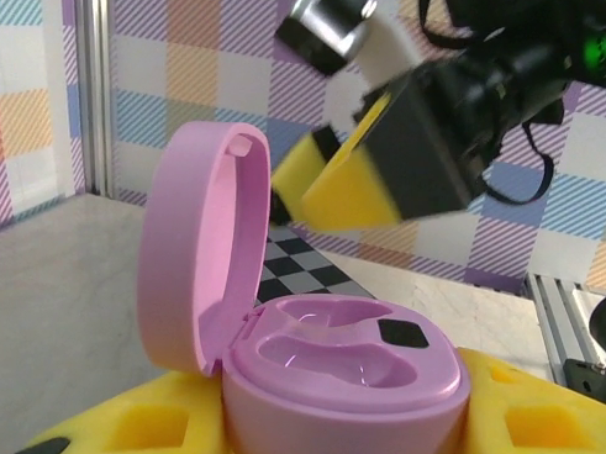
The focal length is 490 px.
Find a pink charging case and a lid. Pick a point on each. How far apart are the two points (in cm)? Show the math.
Pink charging case: at (347, 389), depth: about 6.3 cm
Lid: at (207, 201), depth: about 6.1 cm
Difference in the image plane: about 3.0 cm
Depth difference = 6.3 - 6.1 = 0.2 cm
Distance = sqrt(difference in the image plane^2 + depth difference^2) = sqrt(3.0^2 + 0.2^2) = 3.0 cm
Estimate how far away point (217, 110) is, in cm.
77.4
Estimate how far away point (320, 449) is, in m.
0.061
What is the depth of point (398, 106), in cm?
19.2
